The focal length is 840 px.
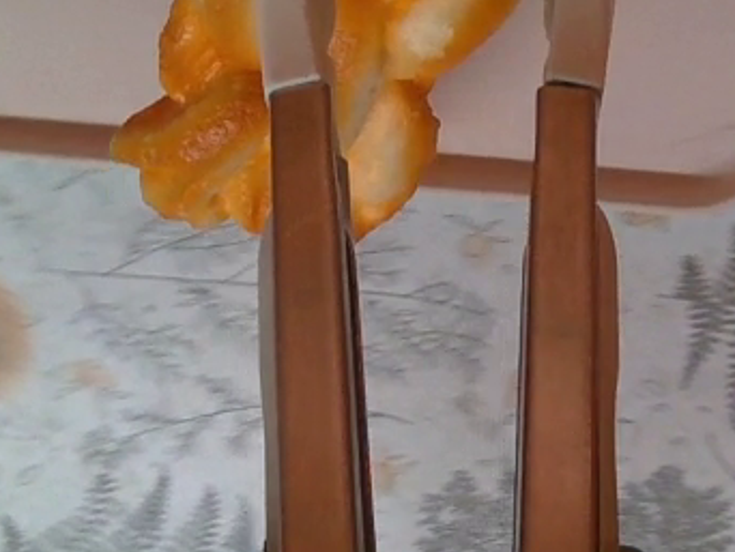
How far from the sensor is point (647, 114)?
0.26 meters

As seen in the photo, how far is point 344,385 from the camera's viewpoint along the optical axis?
0.08 metres

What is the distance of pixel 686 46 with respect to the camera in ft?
0.84

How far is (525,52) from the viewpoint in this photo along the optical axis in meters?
0.26

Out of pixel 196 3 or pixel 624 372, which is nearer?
pixel 196 3

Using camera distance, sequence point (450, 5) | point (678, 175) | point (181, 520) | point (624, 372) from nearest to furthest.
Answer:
point (450, 5), point (678, 175), point (624, 372), point (181, 520)

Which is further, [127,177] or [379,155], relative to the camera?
[127,177]

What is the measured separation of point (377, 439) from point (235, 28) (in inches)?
7.22

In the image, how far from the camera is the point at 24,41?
26.7 cm

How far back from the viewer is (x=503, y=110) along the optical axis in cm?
26.3

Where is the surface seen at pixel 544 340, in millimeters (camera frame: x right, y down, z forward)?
(18, 7, 84)

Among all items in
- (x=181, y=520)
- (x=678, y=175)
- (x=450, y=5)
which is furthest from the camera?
(x=181, y=520)

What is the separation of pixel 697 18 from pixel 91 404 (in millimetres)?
242

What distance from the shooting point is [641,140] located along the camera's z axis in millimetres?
264

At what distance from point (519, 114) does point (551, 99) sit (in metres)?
0.18

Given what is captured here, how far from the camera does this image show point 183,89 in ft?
0.54

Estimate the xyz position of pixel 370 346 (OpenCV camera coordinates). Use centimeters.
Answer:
(0.1, 2.5, 29.3)

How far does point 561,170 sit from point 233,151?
0.269ft

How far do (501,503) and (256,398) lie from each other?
0.10 meters

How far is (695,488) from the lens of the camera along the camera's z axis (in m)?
0.30

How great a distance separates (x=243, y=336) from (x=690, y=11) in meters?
0.18

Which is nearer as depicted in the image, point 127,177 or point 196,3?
point 196,3

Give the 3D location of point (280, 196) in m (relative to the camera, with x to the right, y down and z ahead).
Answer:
(-0.009, -0.008, 0.090)
